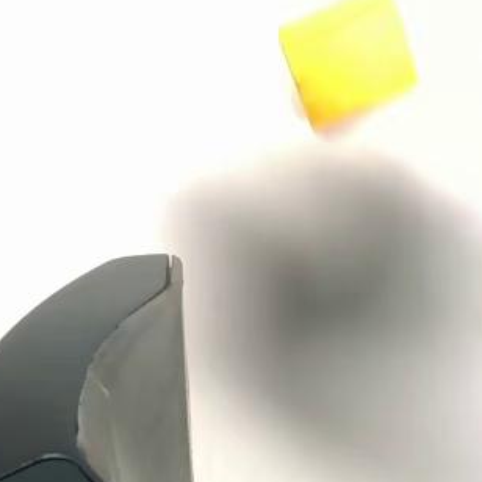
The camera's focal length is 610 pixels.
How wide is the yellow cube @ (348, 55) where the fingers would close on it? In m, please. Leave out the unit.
0.044
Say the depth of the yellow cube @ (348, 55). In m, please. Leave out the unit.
0.235
